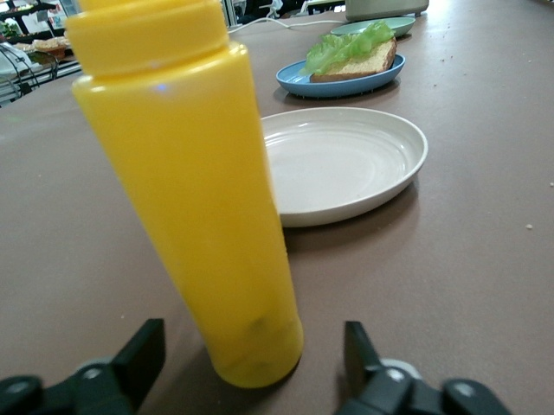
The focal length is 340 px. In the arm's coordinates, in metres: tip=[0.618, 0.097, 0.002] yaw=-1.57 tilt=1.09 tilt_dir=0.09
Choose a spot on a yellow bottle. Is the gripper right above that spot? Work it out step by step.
Yellow bottle: at (195, 185)
Spot straight below the gripper: (260, 340)
Gap right in the picture ≈ 0.004 m
Gap up in the picture ≈ -0.023 m (as if seen from straight overhead; perspective puts the point's pixel above the landing spot)
Picture right, in the arm's axes = (cos(yaw), sin(yaw)) = (cos(-1.57), sin(-1.57)) = (0.001, -1.000)
Picture up, in the arm's axes = (-sin(yaw), cos(yaw)) = (1.000, 0.001)
Move = gap right · picture right + gap up · picture up = 0.004 · (0.001, -1.000) + (-0.023) · (1.000, 0.001) = (-0.023, -0.004) m
Goal = tip + move = (0.618, 0.097) + (-0.023, -0.004) = (0.595, 0.093) m
Length of the move = √((-0.023)² + (-0.004)²) = 0.023 m
Lined up (within 0.02 m)? 0.023 ≥ 0.02, so no
